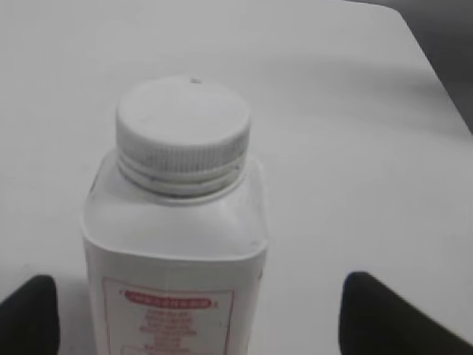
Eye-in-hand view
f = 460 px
Fingers up or down in cam image for the cap:
up
camera depth of the cap:
12 cm
